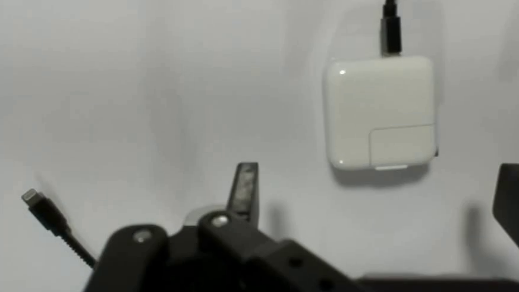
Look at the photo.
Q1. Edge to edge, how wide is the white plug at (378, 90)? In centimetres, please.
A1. 4.6 cm

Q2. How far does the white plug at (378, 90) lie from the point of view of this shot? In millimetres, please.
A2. 183 mm

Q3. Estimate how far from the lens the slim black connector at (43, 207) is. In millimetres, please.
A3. 214 mm

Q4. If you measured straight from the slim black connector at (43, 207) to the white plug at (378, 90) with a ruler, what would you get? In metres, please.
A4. 0.171 m

